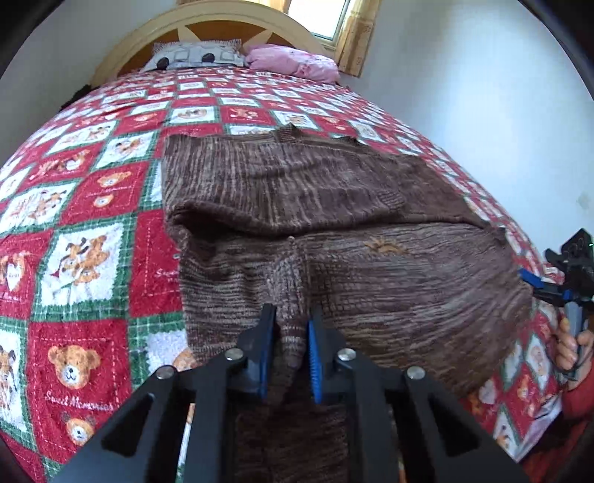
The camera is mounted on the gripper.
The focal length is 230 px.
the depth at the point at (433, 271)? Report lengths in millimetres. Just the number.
181
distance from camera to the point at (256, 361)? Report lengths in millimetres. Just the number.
73
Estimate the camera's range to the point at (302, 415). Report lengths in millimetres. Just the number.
89
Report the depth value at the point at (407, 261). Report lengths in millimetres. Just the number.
180
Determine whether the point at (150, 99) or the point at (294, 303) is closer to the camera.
point at (294, 303)
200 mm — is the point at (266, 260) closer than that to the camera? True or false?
true
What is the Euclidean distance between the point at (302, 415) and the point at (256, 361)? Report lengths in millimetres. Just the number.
46
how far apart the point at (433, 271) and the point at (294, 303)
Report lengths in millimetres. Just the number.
147
